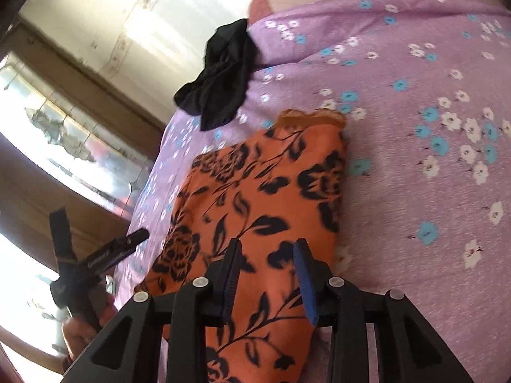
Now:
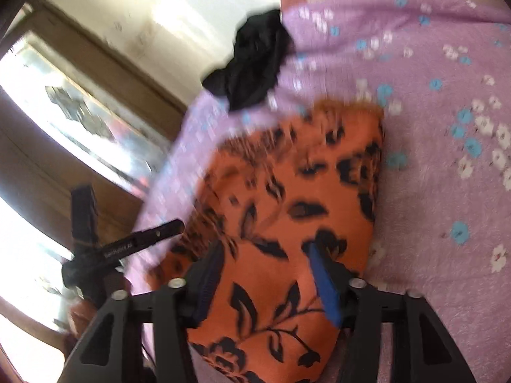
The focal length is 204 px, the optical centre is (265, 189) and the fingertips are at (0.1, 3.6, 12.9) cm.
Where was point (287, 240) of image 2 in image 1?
[254, 254]
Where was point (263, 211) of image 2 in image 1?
[231, 227]
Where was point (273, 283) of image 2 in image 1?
[245, 294]
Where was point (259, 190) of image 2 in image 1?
[228, 206]
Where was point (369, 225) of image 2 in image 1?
[331, 234]
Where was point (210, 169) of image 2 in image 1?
[184, 186]
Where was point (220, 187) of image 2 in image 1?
[193, 204]
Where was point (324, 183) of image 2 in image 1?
[287, 196]
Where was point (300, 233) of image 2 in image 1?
[265, 247]
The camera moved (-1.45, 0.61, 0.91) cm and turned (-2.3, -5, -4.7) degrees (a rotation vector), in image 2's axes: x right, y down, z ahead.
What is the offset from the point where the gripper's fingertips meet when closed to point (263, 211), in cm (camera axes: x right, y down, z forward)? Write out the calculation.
Match in image 1: (231, 227)
Lens distortion: small
With the camera's turn undone = (231, 227) rotated by (2.3, 5, 4.7) degrees = (247, 216)
Shift in x = 247 - 263 = -16 px
Pixels from centre = 247 - 265 = -18 px
Depth = (focal length × move right - pixels from centre × move ahead) / shift = (204 × (-1.45) - (-18) × 0.91) / (-16) = (-295.8 - (-16.38)) / (-16) = -279.42 / (-16) = 17.5 cm
Right of the camera = (x - centre x) × depth / focal length = (263 - 265) × 17.5 / 204 = -0.2 cm
Down from the camera = (y - centre y) × depth / focal length = (211 - 189) × 17.5 / 204 = 1.9 cm
From the fingertips = (right, down, depth) - fingertips = (-0.2, 1.9, 17.5) - (0.1, 3.6, 12.9) = (-0.3, -1.7, 4.6) cm
Is that point where the fingertips would close? no
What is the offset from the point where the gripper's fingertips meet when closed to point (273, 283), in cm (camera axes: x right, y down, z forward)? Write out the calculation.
Match in image 1: (245, 294)
Lens distortion: too large to triangulate
Depth by eye ≈ 12.9 cm
Right of the camera ≈ 0.6 cm
Down from the camera ≈ 6.4 cm
From the fingertips = (right, down, depth) - fingertips = (0.6, 6.4, 12.9) - (0.1, 3.6, 12.9) = (0.5, 2.8, 0.0) cm
Is that point where the fingertips would close? no
